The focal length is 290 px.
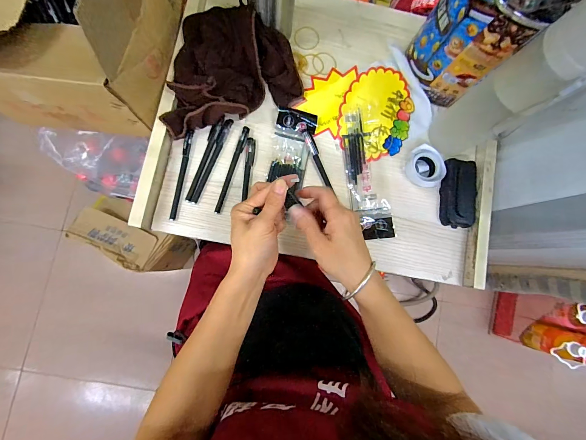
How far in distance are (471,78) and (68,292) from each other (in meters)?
1.33

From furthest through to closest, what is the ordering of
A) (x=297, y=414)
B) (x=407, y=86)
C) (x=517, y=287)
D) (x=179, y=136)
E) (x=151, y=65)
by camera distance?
(x=517, y=287) → (x=407, y=86) → (x=179, y=136) → (x=151, y=65) → (x=297, y=414)

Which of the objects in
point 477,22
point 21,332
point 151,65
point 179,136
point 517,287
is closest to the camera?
point 477,22

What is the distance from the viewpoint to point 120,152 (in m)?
0.60

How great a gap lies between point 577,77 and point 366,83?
268 millimetres

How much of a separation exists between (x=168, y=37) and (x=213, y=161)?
7.00 inches

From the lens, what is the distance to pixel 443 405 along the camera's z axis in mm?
322

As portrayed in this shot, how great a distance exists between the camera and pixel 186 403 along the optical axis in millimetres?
308

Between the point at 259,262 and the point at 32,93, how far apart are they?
348 millimetres

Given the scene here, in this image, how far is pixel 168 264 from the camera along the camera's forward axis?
88.4 cm

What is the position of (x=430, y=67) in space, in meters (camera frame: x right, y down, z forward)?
(0.203, -0.224, 0.428)

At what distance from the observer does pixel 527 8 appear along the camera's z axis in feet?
0.93

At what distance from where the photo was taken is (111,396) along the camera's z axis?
0.98 m

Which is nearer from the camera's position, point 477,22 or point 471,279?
point 477,22

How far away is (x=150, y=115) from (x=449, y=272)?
51.4cm

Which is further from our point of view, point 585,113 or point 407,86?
point 407,86

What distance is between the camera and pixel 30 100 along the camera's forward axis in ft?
1.21

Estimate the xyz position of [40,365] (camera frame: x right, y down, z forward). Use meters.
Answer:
(-0.857, 0.492, 0.982)

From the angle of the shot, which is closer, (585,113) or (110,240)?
(585,113)

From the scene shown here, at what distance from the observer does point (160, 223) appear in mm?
430

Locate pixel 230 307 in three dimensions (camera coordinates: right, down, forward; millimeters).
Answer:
(-70, 98, 323)

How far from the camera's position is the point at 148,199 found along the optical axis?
1.350 ft

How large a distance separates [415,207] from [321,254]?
0.23 m
